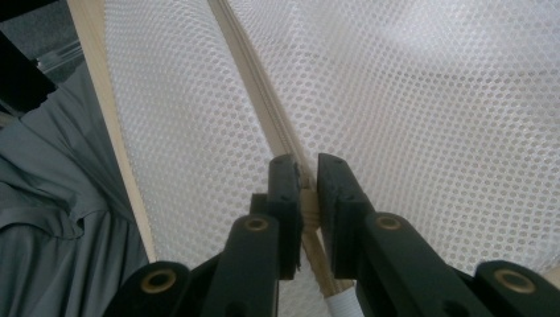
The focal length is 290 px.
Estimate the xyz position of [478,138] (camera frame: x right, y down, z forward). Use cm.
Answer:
(9.5, -1.0, 13.6)

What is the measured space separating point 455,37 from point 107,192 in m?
0.303

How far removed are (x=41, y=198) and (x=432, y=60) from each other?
0.338 m

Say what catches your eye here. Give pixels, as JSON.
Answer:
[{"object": "zipper band", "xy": [264, 105]}]

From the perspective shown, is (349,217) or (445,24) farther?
(445,24)

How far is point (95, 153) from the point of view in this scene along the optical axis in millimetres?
278

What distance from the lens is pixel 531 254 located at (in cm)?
10.6

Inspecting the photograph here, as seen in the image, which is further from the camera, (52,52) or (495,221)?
(52,52)

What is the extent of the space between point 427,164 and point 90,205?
10.10 inches

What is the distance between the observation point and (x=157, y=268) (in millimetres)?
58

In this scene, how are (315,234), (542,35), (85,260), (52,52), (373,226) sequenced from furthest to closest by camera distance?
(52,52)
(85,260)
(542,35)
(315,234)
(373,226)

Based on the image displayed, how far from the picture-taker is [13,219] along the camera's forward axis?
0.230m

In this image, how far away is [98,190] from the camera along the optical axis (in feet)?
0.830

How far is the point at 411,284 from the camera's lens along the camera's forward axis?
0.051m

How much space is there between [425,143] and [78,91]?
1.063 feet

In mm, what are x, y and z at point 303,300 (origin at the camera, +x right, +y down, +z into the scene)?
(7, 44, 89)

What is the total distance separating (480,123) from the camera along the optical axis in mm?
140

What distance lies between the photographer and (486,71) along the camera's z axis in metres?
0.151
